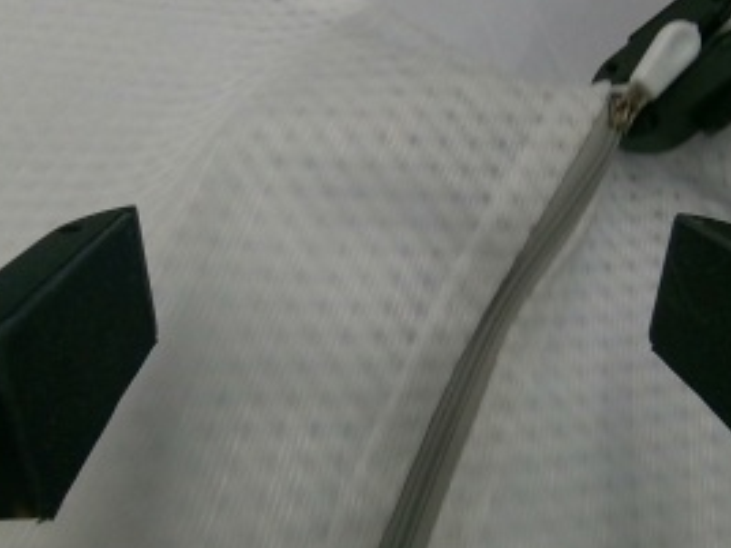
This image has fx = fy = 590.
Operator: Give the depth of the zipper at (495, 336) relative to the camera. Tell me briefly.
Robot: 14.7 cm or so.
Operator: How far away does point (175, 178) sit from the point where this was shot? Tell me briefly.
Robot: Maybe 15.7 cm.
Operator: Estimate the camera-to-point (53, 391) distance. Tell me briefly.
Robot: 7.4 cm.
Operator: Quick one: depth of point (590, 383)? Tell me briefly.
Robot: It's about 15.0 cm away.
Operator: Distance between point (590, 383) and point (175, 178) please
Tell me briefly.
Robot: Roughly 12.0 cm.
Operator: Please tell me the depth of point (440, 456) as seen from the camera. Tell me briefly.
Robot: Looks like 13.6 cm.
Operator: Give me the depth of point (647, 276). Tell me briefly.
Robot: It's roughly 16.1 cm from the lens.
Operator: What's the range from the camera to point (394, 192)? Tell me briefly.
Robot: 15.1 cm.
